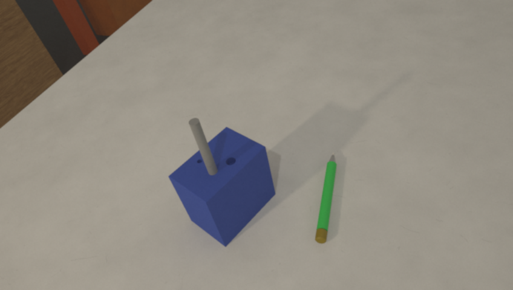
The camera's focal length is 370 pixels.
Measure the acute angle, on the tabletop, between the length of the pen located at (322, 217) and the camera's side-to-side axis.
Roughly 76 degrees.
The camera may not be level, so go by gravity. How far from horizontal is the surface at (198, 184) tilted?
Roughly 0 degrees.
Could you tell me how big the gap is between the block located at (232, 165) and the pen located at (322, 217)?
Roughly 4.7 centimeters.
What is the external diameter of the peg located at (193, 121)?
Roughly 0.8 centimeters.
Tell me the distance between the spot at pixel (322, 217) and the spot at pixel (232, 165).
Roughly 9.6 centimeters.
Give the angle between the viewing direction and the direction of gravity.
Roughly 46 degrees.
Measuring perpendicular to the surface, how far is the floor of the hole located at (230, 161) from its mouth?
Roughly 0.7 centimeters.
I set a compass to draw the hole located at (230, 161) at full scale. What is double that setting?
Roughly 0.9 centimeters.
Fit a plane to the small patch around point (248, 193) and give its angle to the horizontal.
Roughly 90 degrees.
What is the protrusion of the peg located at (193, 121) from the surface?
Roughly 5.8 centimeters.
